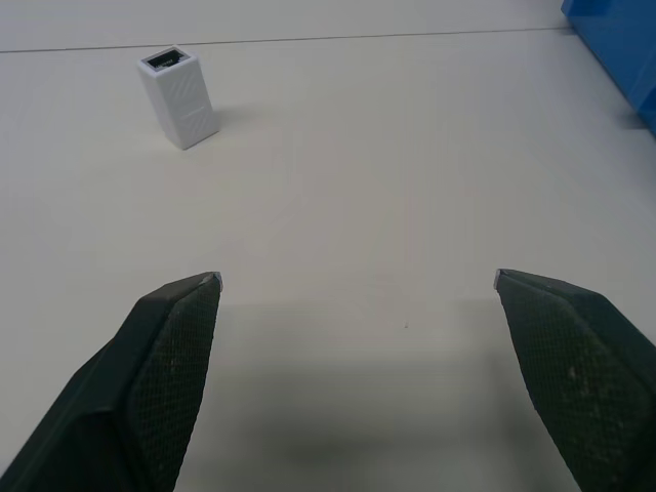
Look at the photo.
Question: Would a 38 mm slot accommodate the coupler at column 179, row 97 widthwise?
Answer: Yep.

Question: what is distance of the coupler at column 179, row 97 to the camera
Roughly is fine.
Answer: 167 mm, roughly.

